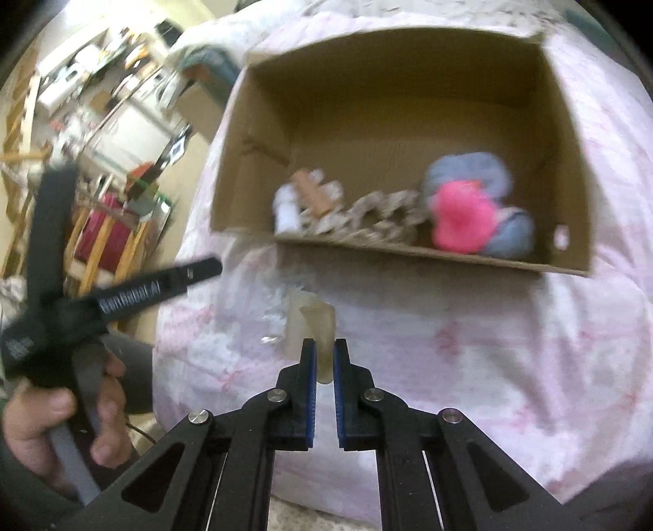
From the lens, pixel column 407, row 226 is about 8.2 in away.
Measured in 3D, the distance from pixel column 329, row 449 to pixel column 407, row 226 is 7.7 in.
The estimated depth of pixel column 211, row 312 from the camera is 10.5 in.
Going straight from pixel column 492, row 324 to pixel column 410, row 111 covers 8.7 in.
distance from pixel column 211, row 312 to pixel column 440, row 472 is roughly 10.7 in
